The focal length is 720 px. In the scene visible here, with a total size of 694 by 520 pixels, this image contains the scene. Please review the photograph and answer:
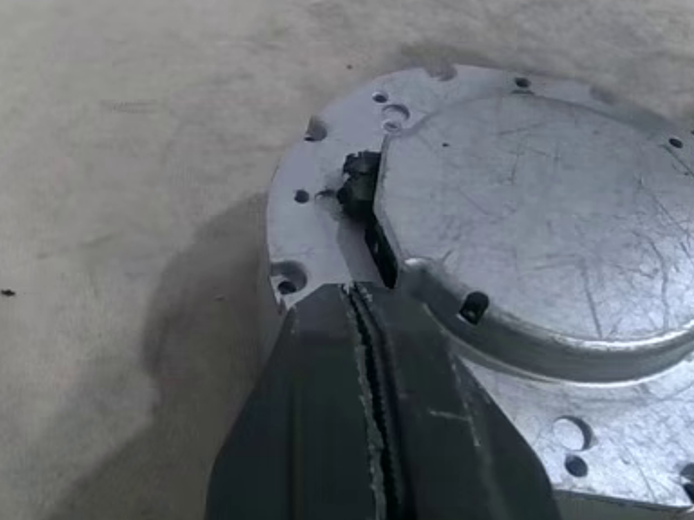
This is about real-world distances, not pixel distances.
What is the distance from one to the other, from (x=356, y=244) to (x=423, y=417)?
51 mm

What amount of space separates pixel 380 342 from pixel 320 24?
15.9 centimetres

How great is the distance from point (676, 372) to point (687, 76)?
0.154 meters

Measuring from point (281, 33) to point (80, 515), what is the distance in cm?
14.8

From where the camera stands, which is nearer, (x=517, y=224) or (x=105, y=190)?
(x=517, y=224)

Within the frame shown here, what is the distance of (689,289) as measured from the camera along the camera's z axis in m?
0.108

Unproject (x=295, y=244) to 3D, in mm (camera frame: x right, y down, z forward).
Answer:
(-8, -2, 113)

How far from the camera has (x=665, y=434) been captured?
9.9cm

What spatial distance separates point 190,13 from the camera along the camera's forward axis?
20.7 cm

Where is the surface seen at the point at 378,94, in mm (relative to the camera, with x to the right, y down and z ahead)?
(6, -32, 138)

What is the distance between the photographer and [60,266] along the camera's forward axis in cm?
13.9

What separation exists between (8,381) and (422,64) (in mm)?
143

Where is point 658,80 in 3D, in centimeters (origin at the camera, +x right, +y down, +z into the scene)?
(9.5, -5.5, 22.4)

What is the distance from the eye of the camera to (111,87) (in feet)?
0.586

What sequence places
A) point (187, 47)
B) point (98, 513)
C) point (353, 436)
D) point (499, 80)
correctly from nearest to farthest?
point (353, 436)
point (98, 513)
point (499, 80)
point (187, 47)

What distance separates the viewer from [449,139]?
0.122m

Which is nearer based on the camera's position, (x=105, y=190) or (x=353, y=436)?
(x=353, y=436)

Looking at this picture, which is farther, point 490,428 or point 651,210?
point 651,210

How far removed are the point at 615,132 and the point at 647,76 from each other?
110mm

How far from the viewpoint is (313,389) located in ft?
0.228

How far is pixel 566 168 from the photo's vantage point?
0.395 feet

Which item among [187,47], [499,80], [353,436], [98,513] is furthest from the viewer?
[187,47]

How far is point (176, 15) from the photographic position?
206 millimetres
